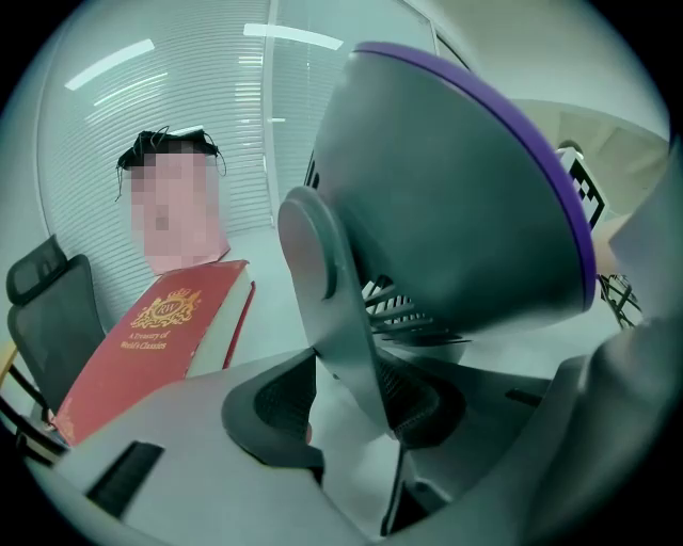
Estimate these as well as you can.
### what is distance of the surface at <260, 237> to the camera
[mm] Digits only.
503

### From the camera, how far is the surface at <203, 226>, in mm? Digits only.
298

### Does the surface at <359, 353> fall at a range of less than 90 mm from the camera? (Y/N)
Y

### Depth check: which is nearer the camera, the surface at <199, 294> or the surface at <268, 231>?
surface at <199, 294>

